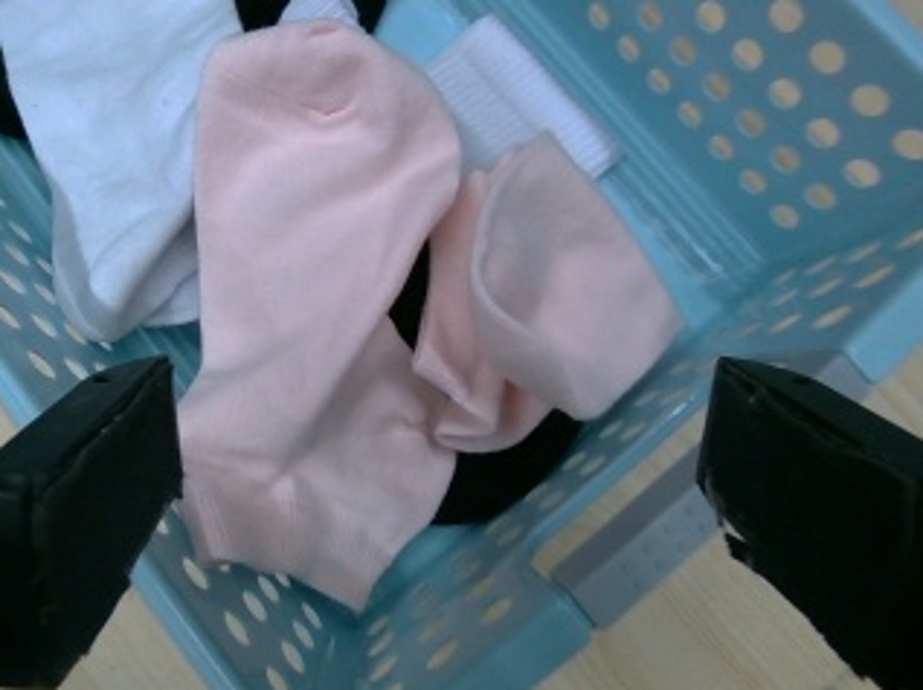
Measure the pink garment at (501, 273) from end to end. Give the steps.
True size ≈ 7.2 cm
Edges: (458, 194), (581, 418)
Size in pixels = sqrt((581 - 458)^2 + (418 - 194)^2) = 256 px
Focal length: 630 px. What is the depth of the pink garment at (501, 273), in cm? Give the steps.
Distance from the camera = focal length * true size / size in pixels = 630 * 7.2 / 256 = 17.7 cm
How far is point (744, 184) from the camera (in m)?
0.204
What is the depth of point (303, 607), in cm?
17.5
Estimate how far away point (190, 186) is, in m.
0.182
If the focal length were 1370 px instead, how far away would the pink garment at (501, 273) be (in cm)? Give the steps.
Distance from the camera = focal length * true size / size in pixels = 1370 * 7.2 / 256 = 38.5 cm
